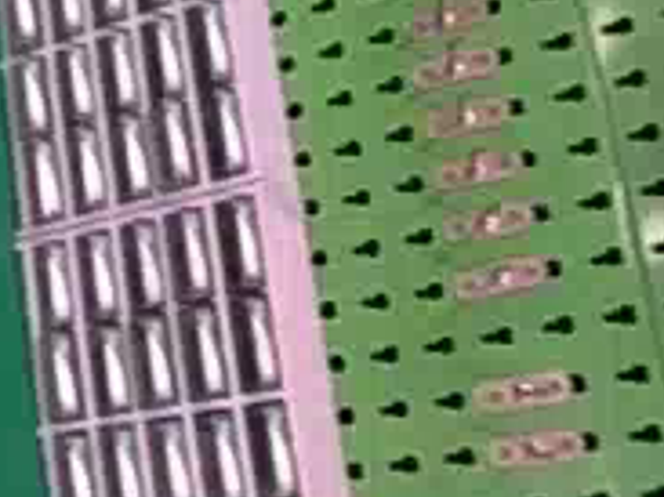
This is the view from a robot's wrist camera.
Which is the more faraway one, the spot at x=350, y=81 or the spot at x=165, y=168?
The spot at x=350, y=81 is farther.

Using depth, how far is the spot at x=154, y=491 from the spot at x=165, y=168?
That's roughly 26.0 cm.

Quick check: how far is the spot at x=350, y=81 from the spot at x=585, y=201?
Best guess: 24.2 cm.

What distance is there between the spot at x=9, y=16 and the spot at x=371, y=88?
Straight line: 34.4 cm.

What's the camera depth reading for the spot at x=371, y=88?
Estimated at 77.3 cm.

I want to know how far the spot at x=585, y=201 is from the camera.
72.1 cm, roughly.

Can you tell me which is farther away, the spot at x=437, y=74 or the spot at x=154, y=491?
The spot at x=437, y=74 is the farther one.

What's the distance from my viewpoint to the spot at x=9, y=16?
I'd say 68.5 cm.

